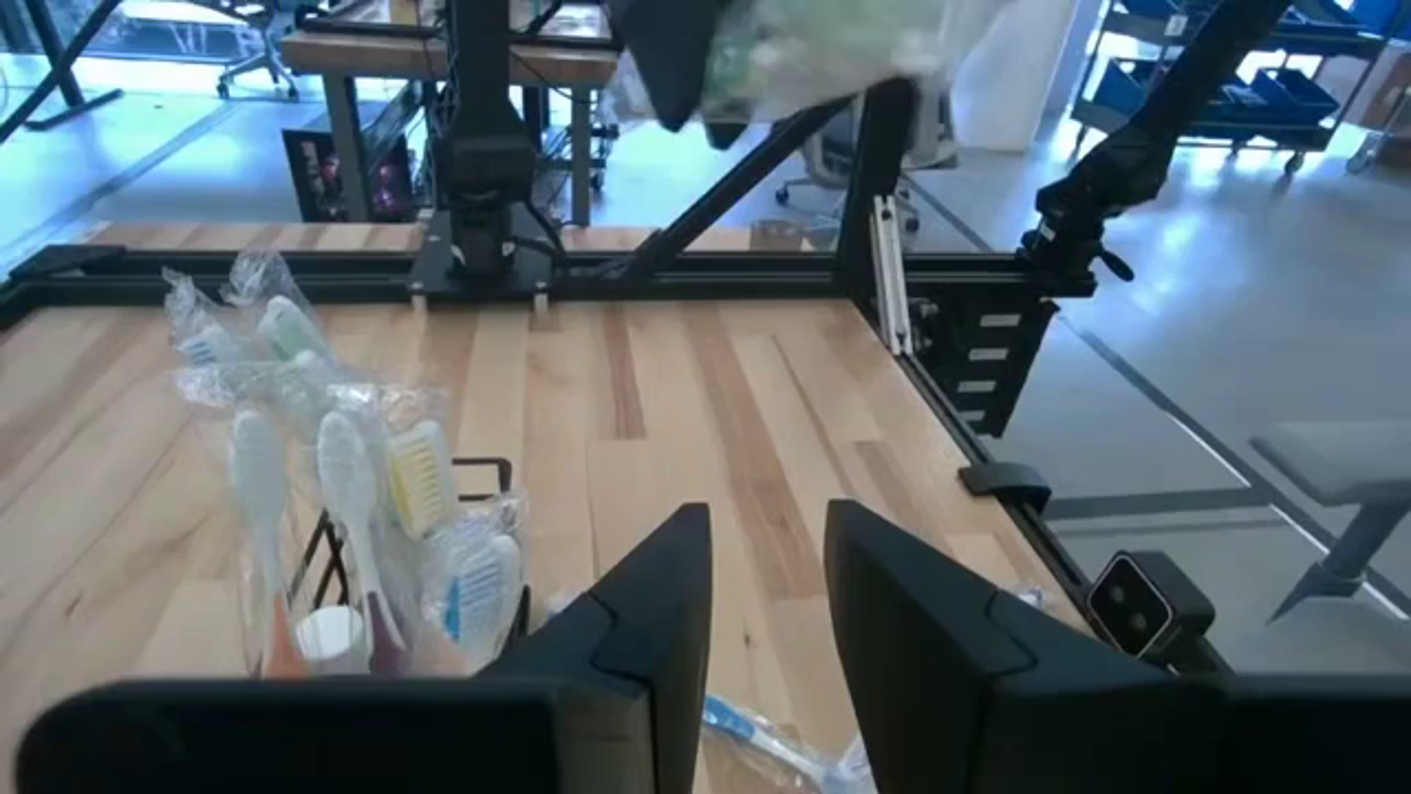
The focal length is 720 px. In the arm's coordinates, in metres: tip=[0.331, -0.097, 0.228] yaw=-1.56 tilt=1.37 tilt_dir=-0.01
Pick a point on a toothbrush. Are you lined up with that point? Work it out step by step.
Toothbrush: pixel (345, 462)
Going straight down, the gripper lands: below the image
Error right in the image ≈ -0.107 m
Error up in the image ≈ 0.075 m
Image right, in the arm's axes = (cos(yaw), sin(yaw)) = (cos(-1.56), sin(-1.56)) = (0.011, -1.000)
Image up, in the arm's axes = (-sin(yaw), cos(yaw)) = (1.000, 0.011)
Move = error right * image right + error up * image up = -0.107 * (0.011, -1.000) + 0.075 * (1.000, 0.011) = (0.074, 0.108) m
New position = tip + move = (0.331, -0.097) + (0.074, 0.108) = (0.405, 0.011) m
Distance to move = sqrt(0.074^2 + 0.108^2) = 0.131 m
Lined up (within 0.02 m)? 0.131 >= 0.02, so no
